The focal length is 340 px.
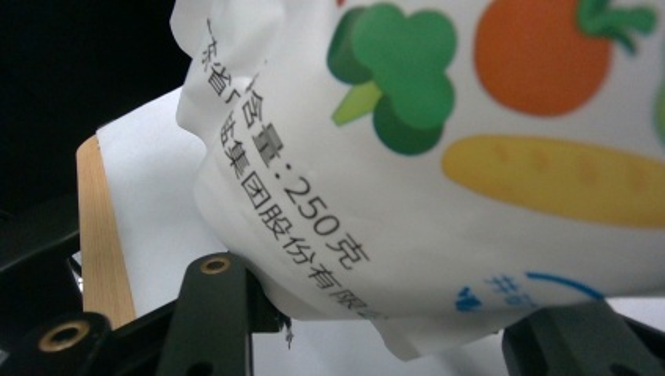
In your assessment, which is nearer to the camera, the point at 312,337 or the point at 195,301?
the point at 195,301

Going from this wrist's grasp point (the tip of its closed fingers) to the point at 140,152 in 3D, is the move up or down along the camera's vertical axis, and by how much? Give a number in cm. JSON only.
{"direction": "up", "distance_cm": 3.6}

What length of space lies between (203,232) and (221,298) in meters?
0.144

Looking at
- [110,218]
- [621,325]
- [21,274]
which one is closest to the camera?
[621,325]

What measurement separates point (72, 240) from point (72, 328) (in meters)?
0.321

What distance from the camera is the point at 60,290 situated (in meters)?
0.327

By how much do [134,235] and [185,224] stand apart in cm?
3.8

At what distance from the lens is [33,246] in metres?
0.312

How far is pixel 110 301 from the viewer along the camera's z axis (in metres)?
0.201

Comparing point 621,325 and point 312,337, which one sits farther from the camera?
point 312,337

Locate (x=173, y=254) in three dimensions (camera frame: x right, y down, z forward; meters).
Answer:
(-0.091, 0.039, 0.195)

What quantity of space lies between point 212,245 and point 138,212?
77 millimetres

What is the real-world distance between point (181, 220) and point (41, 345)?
6.39 inches

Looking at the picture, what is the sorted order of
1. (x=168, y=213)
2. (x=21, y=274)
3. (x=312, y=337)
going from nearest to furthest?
(x=312, y=337)
(x=168, y=213)
(x=21, y=274)

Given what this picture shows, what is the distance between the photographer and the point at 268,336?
0.146m

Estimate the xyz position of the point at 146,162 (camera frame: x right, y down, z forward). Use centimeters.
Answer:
(-14.9, -2.0, 27.3)

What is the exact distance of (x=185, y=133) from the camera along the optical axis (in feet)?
0.944

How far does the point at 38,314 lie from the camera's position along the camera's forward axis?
32.6 centimetres

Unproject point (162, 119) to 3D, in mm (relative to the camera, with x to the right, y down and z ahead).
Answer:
(-158, -63, 316)

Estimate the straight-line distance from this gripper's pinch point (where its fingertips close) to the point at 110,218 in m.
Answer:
0.227

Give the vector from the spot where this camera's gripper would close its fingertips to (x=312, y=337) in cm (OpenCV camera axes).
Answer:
(-1.7, 5.6, 2.8)

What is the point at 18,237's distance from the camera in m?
0.325

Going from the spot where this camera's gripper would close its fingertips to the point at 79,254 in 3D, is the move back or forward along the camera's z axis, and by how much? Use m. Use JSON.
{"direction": "forward", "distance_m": 0.209}

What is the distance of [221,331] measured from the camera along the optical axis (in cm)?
5.9

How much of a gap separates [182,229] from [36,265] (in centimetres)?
21.2

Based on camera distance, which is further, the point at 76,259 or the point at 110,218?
the point at 76,259

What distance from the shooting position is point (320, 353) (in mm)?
135
